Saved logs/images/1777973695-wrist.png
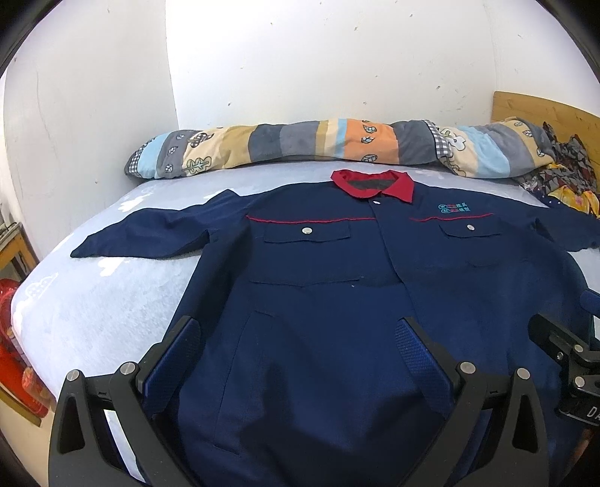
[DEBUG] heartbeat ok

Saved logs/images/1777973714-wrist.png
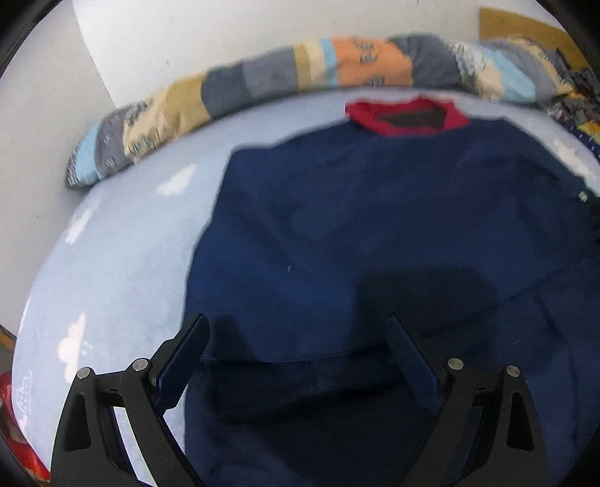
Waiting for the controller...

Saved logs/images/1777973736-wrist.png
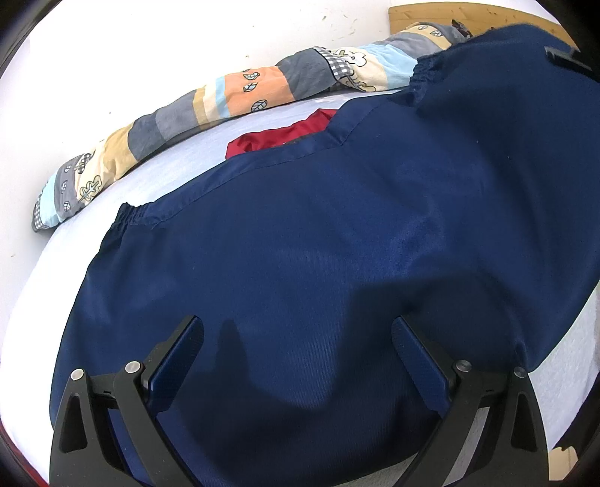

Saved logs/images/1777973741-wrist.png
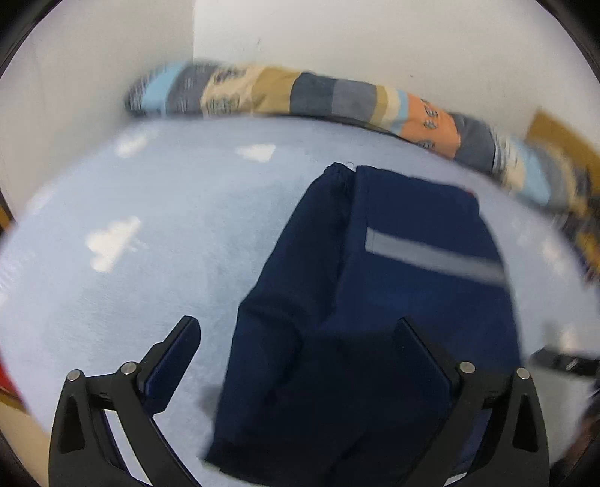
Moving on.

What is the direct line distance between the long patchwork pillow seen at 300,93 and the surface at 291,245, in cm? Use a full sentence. The estimated distance from the surface at 291,245 to the long patchwork pillow seen at 300,93 is 55.5 centimetres.
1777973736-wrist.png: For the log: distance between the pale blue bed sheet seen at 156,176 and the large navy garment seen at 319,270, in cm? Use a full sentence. Going straight from the pale blue bed sheet seen at 156,176 to the large navy garment seen at 319,270 covers 44.9 centimetres.
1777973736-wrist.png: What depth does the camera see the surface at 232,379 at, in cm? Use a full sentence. From the lens, the surface at 232,379 is about 10.5 centimetres away.
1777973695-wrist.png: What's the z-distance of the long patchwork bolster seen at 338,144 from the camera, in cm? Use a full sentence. The camera sees the long patchwork bolster seen at 338,144 at a depth of 65.5 centimetres.
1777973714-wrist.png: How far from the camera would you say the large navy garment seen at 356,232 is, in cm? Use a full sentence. The large navy garment seen at 356,232 appears at a camera distance of 14.1 centimetres.
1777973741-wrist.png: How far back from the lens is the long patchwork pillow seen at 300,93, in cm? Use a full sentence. The range from the camera to the long patchwork pillow seen at 300,93 is 52.6 centimetres.
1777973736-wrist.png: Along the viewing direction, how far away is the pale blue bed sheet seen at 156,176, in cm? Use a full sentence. The pale blue bed sheet seen at 156,176 has a depth from the camera of 40.5 centimetres.
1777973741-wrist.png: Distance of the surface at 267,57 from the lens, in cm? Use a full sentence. The surface at 267,57 sits 81.5 centimetres from the camera.
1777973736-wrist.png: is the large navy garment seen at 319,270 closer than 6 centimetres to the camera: Nope
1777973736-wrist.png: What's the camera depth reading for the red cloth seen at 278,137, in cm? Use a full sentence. The picture puts the red cloth seen at 278,137 at a depth of 28.9 centimetres.
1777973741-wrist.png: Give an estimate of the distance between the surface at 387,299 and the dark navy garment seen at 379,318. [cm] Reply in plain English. Straight-line distance, the surface at 387,299 to the dark navy garment seen at 379,318: 1.8 centimetres.
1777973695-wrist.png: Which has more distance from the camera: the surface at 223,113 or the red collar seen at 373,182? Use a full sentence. Between the red collar seen at 373,182 and the surface at 223,113, the more distant from the lens is the surface at 223,113.
